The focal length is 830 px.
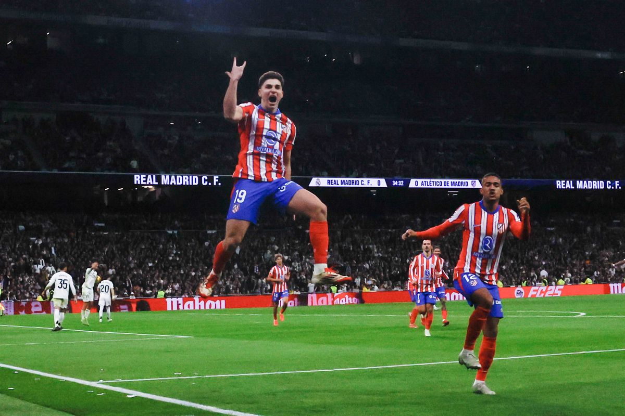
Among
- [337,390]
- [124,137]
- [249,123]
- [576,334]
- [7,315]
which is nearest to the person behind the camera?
[249,123]

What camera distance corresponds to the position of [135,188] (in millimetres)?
48531

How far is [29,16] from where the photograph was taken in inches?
1703

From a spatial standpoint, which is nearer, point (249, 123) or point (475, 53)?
point (249, 123)

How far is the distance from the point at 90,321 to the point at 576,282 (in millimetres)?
31413

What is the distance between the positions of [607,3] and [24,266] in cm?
3999

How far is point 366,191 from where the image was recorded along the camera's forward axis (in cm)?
5300

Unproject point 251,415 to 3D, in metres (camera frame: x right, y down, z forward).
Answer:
(-0.63, 2.14, 8.52)

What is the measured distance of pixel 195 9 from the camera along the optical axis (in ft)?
159

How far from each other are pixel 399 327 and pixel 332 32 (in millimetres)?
29487

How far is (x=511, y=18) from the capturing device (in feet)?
177

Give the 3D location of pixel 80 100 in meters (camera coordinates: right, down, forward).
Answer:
(-13.51, -6.28, 48.34)

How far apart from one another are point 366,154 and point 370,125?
474 centimetres

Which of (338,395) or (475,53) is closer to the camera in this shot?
(338,395)

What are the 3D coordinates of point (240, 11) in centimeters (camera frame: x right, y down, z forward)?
(-430, -1181, 4978)

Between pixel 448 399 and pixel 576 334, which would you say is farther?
pixel 576 334

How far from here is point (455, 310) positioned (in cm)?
3438

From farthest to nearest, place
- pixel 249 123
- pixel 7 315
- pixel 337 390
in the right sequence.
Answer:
pixel 7 315
pixel 337 390
pixel 249 123

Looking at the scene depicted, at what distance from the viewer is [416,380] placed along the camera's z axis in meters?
11.6

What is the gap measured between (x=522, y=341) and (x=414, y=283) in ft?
13.8

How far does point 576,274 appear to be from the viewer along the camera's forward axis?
52.1 meters

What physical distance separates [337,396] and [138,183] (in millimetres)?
34691

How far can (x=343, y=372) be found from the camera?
1269cm
